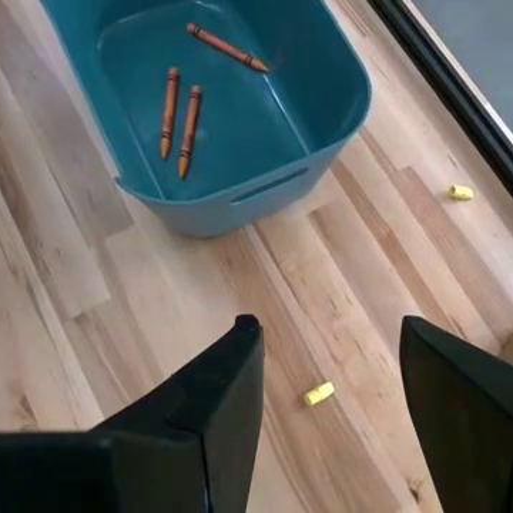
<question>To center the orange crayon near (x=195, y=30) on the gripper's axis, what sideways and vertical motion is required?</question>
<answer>Move the gripper 0.108 m to the left and 0.106 m up.</answer>
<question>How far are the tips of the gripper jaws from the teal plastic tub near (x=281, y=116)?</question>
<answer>The gap is 0.364 m.</answer>
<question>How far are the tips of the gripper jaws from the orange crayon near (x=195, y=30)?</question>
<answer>The gap is 0.433 m.</answer>
